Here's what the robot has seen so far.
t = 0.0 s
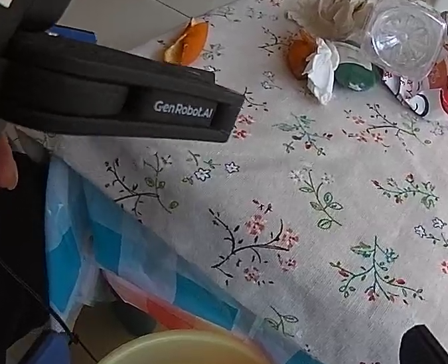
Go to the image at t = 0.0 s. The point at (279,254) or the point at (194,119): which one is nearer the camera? point at (194,119)
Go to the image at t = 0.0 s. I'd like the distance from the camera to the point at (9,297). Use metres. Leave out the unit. 0.269
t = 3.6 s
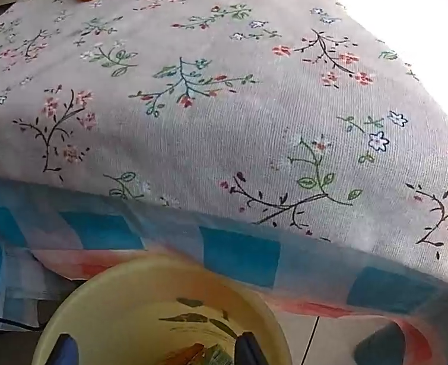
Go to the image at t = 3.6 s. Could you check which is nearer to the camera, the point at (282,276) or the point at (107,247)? point at (282,276)
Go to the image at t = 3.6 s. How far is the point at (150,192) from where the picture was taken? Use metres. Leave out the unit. 0.178
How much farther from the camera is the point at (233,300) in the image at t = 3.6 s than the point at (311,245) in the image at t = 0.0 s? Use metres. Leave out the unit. 0.090
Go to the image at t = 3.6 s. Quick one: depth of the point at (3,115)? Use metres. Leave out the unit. 0.181
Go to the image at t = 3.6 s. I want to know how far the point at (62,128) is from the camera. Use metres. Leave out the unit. 0.173
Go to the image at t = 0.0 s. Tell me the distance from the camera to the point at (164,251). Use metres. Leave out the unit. 0.301
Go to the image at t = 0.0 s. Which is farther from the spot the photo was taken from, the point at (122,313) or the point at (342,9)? point at (122,313)
